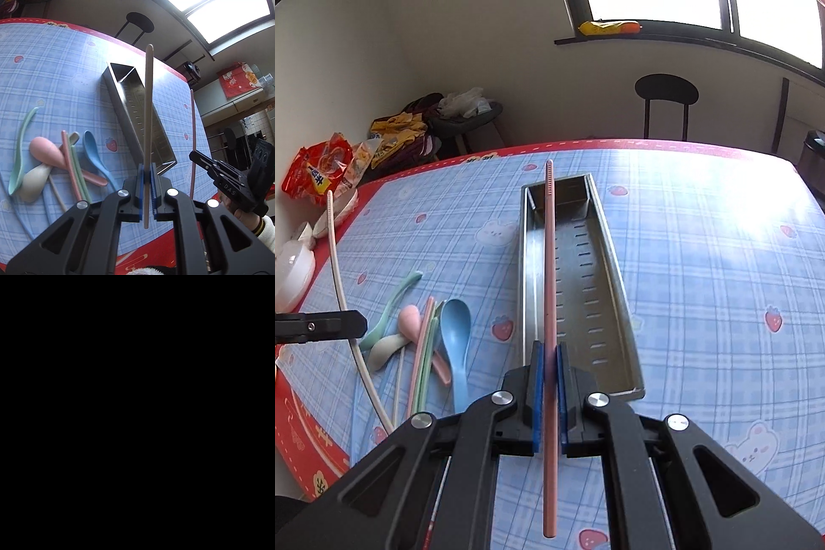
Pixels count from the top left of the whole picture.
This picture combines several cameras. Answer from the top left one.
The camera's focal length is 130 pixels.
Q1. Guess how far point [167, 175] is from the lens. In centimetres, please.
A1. About 33.4 cm.

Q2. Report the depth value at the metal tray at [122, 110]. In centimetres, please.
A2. About 26.7 cm.

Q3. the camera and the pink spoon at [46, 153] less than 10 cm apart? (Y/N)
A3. N.

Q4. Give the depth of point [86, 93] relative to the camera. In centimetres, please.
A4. About 26.0 cm.

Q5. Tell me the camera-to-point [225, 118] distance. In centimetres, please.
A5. About 182.1 cm.

